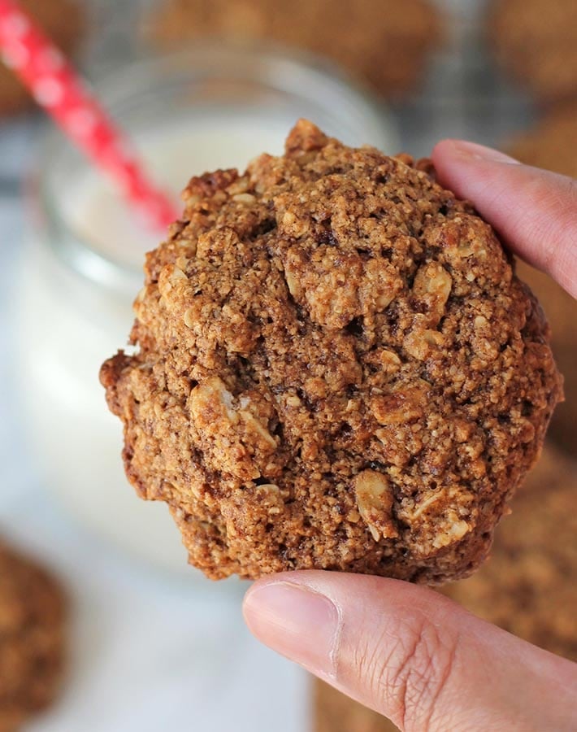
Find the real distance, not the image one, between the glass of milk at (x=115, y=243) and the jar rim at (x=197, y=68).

47 mm

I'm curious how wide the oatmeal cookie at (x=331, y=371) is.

57 mm

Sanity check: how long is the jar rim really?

68 mm

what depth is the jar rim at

304 mm

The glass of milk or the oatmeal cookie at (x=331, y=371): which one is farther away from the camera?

the glass of milk

